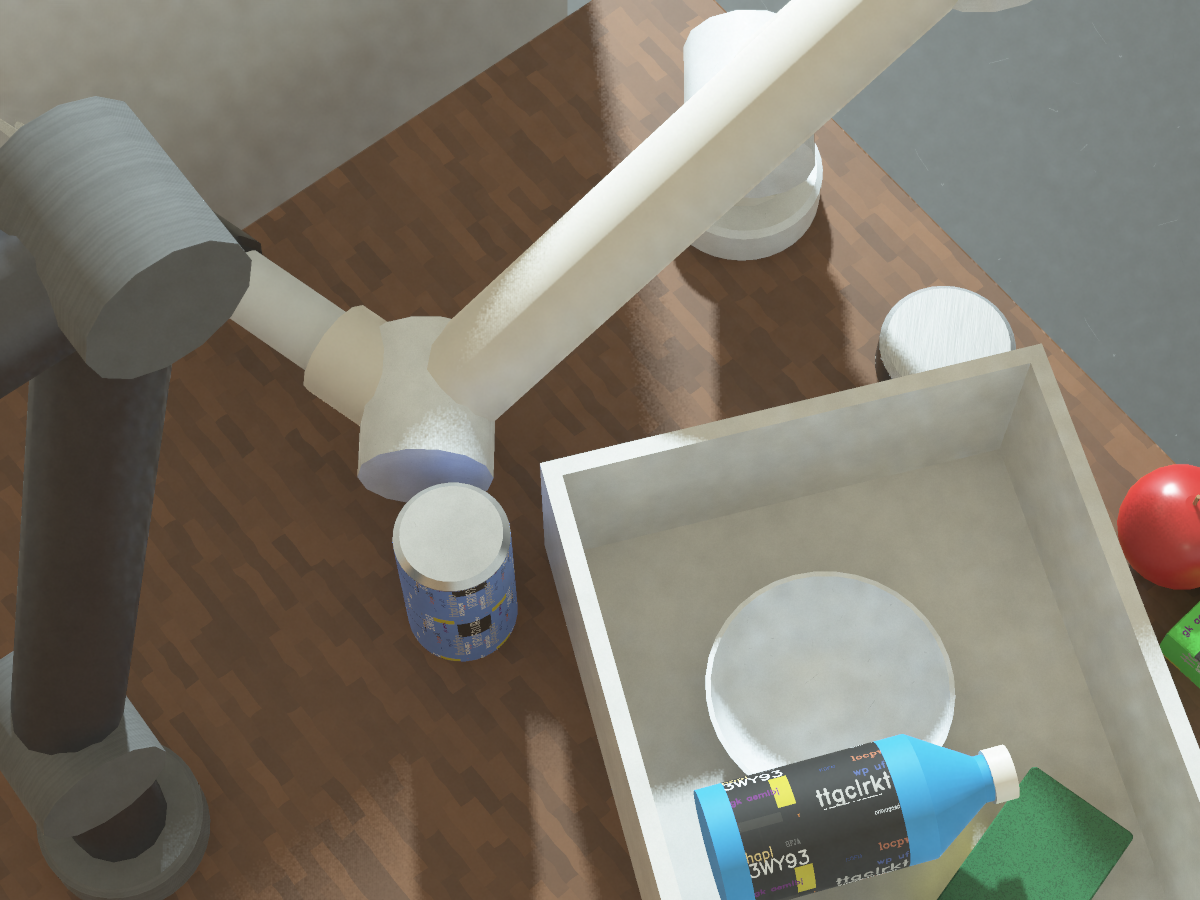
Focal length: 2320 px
The can seen at 456,571 lies at roughly 128 cm from the camera.
Between the spot at 674,98 and the spot at 706,835, the object deeper in the scene is the spot at 674,98.
The bottle seen at 845,815 lies at roughly 123 cm from the camera.
The bowl seen at 825,671 lies at roughly 138 cm from the camera.
From the lens, the spot at 21,593 is about 105 cm away.
